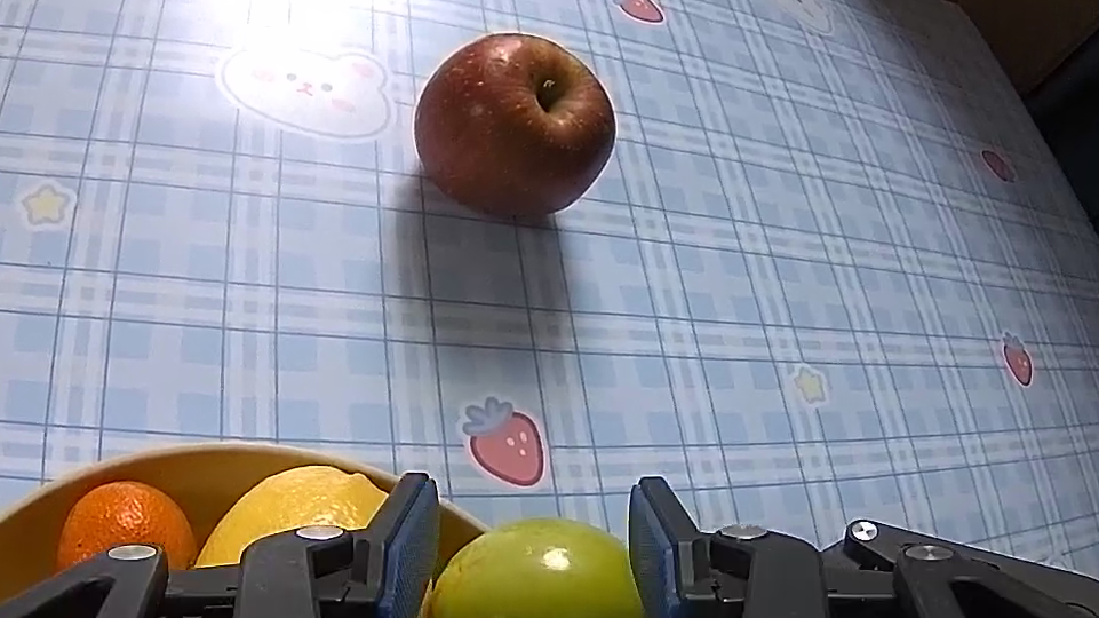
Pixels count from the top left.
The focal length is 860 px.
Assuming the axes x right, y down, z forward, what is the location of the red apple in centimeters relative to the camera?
(-0.6, -5.2, 26.1)
